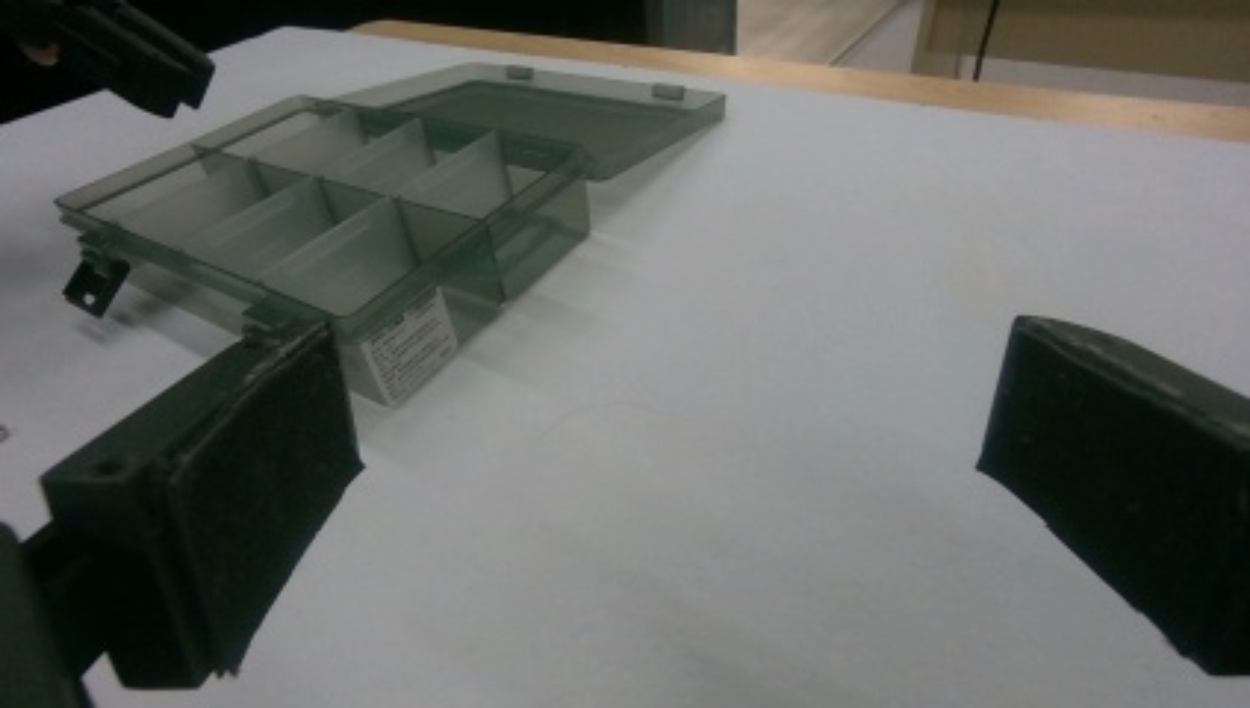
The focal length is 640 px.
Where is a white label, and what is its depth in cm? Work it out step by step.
Position in the image: (411, 346)
Endpoints: (372, 377), (450, 323)
Size in pixels = √((450 - 372)² + (377 - 323)²) = 95 px
True size ≈ 3.4 cm
Distance from the camera = focal length · true size / size in pixels = 640 · 3.4 / 95 = 22.9 cm
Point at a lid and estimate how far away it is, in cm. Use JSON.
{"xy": [623, 119], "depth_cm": 38.8}
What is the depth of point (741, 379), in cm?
22.0
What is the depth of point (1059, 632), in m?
0.148
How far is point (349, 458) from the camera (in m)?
0.086
